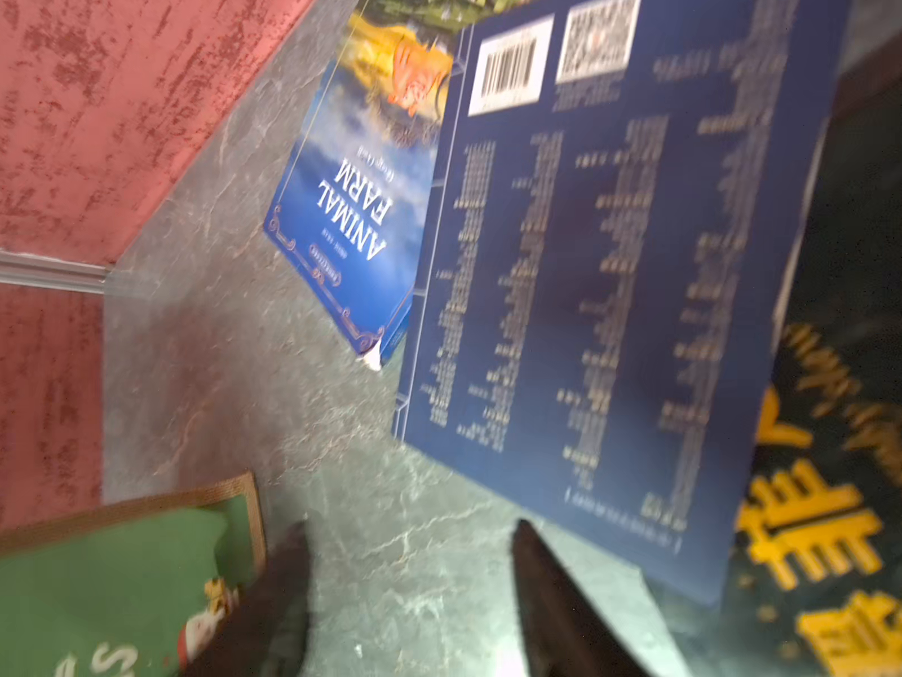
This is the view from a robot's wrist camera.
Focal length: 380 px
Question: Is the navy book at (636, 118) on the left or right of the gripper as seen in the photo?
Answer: Right

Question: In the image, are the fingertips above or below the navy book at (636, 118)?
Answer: Below

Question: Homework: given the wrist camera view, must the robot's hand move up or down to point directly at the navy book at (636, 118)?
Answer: Up

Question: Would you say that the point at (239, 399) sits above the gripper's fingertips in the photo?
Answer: Yes

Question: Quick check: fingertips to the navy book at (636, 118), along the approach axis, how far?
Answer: 8.2 centimeters

